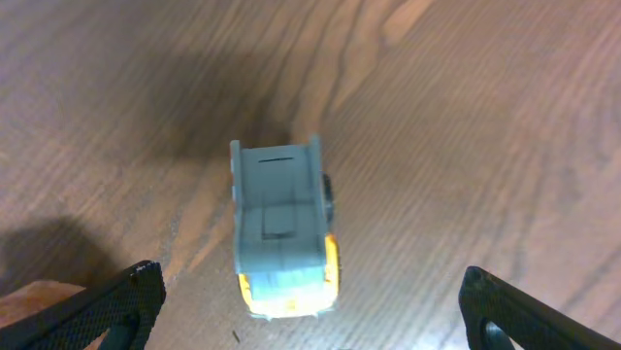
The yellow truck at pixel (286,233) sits 6.0 centimeters from the gripper's fingertips.
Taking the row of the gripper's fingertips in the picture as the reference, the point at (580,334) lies below it.
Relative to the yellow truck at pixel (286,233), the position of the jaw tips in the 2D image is lower.
